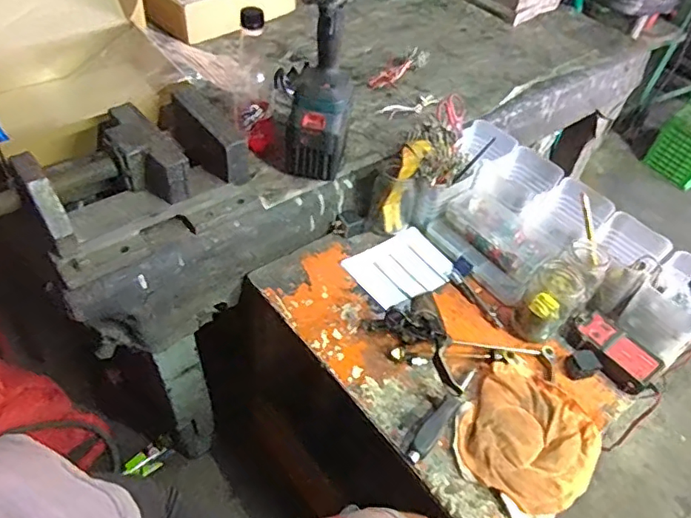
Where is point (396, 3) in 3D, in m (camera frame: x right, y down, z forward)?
(0.113, -0.565, 1.194)

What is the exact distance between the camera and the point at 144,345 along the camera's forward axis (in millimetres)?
702

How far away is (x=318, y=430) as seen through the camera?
950 mm

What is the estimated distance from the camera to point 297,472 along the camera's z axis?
95.2cm

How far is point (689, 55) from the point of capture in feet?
6.597

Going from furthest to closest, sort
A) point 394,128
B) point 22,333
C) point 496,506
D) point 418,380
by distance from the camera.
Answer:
point 22,333, point 394,128, point 418,380, point 496,506

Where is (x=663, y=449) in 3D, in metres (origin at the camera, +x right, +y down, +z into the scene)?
(0.666, 0.400, 1.133)

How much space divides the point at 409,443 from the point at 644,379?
31.3 centimetres

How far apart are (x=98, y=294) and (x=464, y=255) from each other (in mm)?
485

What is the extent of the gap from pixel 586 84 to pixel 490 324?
65.7 centimetres

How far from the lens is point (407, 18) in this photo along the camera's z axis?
1157mm

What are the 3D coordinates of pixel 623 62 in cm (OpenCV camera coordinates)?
(59.4, -42.1, 115.6)

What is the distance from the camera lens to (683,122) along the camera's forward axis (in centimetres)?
170.8

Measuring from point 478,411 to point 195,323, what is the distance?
1.258 ft

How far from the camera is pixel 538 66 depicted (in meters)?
1.092

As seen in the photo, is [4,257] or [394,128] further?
[4,257]

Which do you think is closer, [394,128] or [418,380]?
[418,380]

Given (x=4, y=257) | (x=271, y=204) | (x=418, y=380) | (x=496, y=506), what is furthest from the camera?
(x=4, y=257)

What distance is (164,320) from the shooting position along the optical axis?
2.245 ft

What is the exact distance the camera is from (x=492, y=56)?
109.7cm

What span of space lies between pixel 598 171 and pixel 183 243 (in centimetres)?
160.0

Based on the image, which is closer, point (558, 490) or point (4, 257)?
point (558, 490)

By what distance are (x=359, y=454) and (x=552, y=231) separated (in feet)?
1.631
